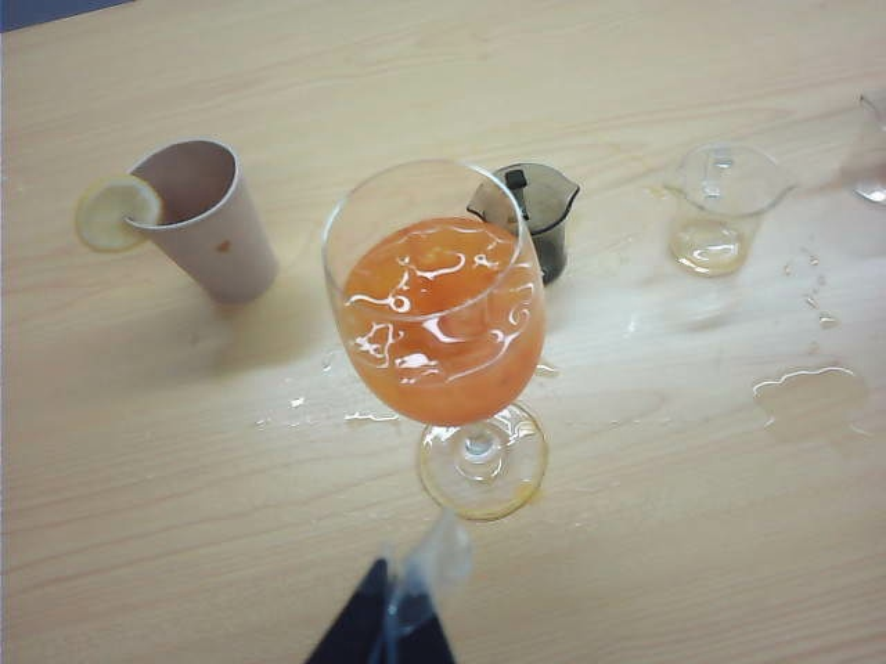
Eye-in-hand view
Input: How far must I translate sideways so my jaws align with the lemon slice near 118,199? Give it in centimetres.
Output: left 18.7
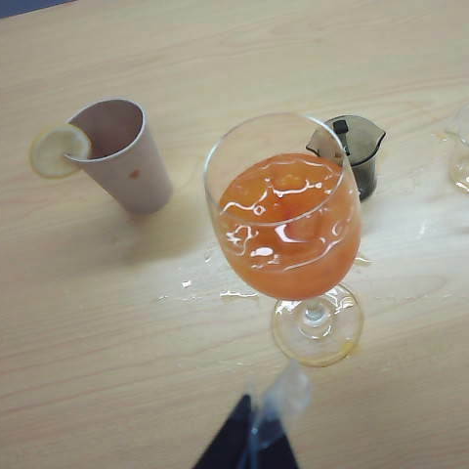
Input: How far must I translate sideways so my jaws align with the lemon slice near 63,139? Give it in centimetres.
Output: left 18.6
